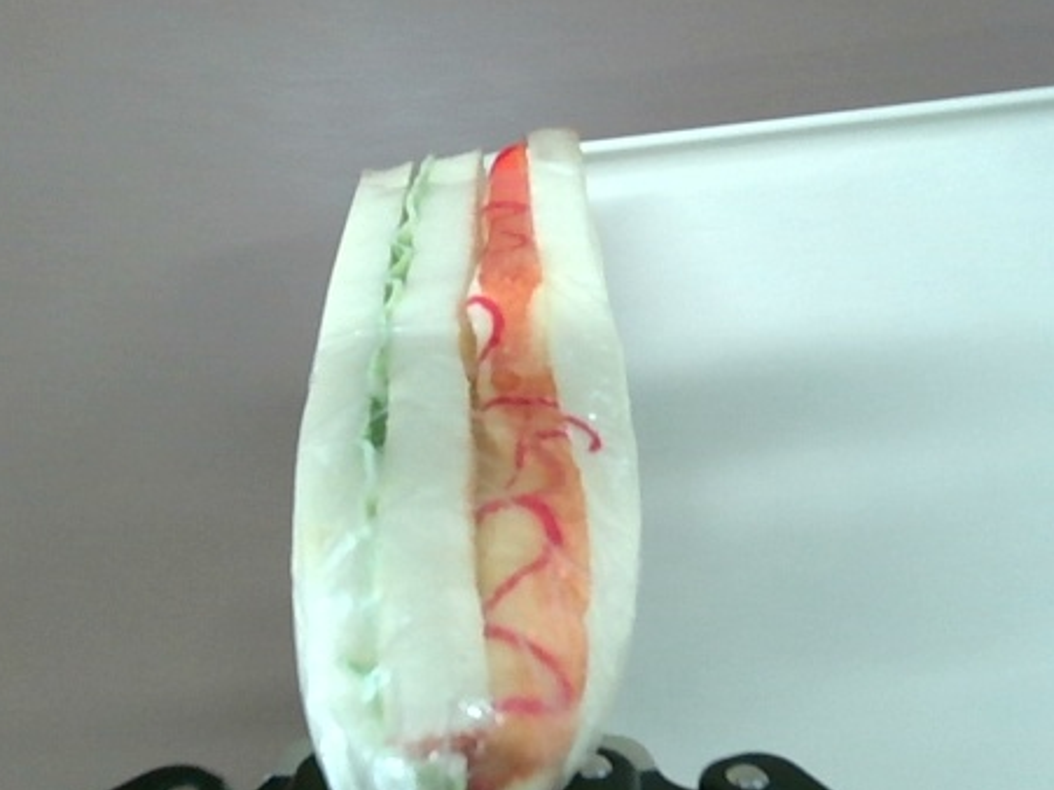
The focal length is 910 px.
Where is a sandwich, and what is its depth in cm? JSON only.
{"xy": [468, 534], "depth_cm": 12.0}
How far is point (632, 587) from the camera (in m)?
0.128
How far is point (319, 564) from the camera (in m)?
0.123
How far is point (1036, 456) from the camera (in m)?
0.281
